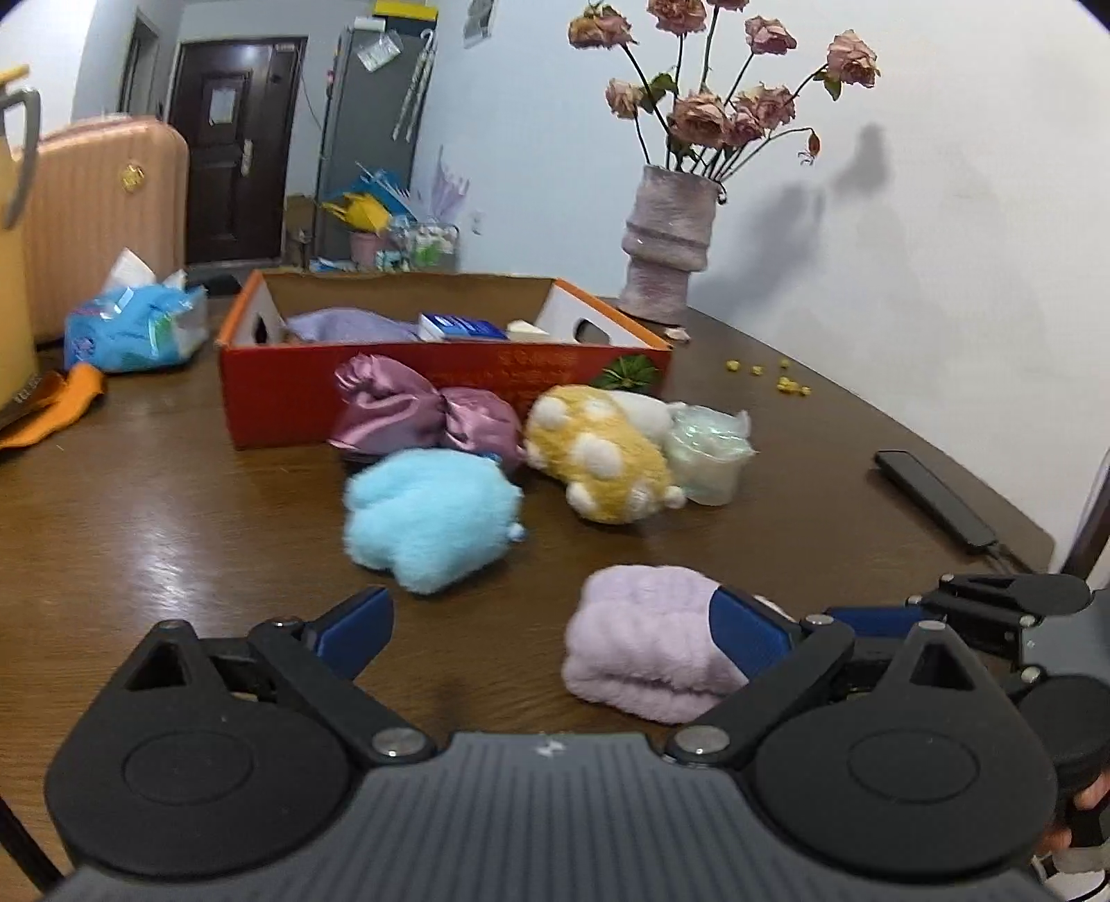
Is the blue plush at <431, 517> under 100 millimeters wide? Return a boolean.
Answer: True
Which horizontal direction does the black phone take toward the yellow spotted plush at <601, 454> in this image, right or left?
Answer: Left.
Answer up or down. In the frame, which way is the blue plush at <431, 517> from the blue tissue pack?
Answer: Down.
From the camera's view, to reach the open red box at <279, 399>, which way must the towel at <644, 638> travel horizontally?
Answer: Left.
Which way, left or right, should the blue plush at <431, 517> be dragged across the image to reach the blue tissue pack?
Answer: Left.
Compared with the towel at <644, 638>, is the blue tissue pack down or up in the picture?
Answer: Up.
When the open red box at <279, 399> is moved to the towel at <644, 638>, is the motion up or down in the image?
Answer: Down.
